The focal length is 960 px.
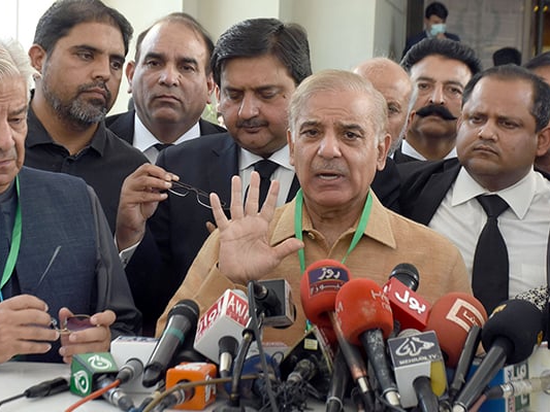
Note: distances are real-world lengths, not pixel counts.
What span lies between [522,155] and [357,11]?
6500 millimetres

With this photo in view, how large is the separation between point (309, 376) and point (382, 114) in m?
1.08

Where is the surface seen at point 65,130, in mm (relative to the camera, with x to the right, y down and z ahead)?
(-793, -287, 3625)

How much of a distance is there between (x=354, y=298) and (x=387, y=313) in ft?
0.23

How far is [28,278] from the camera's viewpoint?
2624mm

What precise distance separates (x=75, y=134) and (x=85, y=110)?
96 millimetres

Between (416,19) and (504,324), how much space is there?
31.9 ft

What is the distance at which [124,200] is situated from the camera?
3144 millimetres

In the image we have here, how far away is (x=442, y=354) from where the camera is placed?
188 centimetres

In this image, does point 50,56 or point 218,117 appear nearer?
point 50,56

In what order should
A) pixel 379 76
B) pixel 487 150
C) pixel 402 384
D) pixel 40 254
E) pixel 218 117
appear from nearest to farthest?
1. pixel 402 384
2. pixel 40 254
3. pixel 487 150
4. pixel 379 76
5. pixel 218 117

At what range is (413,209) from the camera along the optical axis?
3.34 m

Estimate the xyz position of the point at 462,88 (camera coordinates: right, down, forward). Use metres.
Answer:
(0.91, -0.57, 4.61)

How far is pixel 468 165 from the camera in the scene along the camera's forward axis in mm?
3331

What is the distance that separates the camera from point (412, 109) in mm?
4468

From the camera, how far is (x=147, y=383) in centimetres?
198

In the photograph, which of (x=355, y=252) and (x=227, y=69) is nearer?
(x=355, y=252)

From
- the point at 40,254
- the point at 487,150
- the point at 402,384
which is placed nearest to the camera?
the point at 402,384

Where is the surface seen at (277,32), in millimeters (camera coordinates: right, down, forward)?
(7, -629, 3459)

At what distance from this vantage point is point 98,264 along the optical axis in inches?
109

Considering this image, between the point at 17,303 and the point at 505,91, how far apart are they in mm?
1889

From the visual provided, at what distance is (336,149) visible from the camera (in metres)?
2.70

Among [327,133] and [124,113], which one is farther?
[124,113]
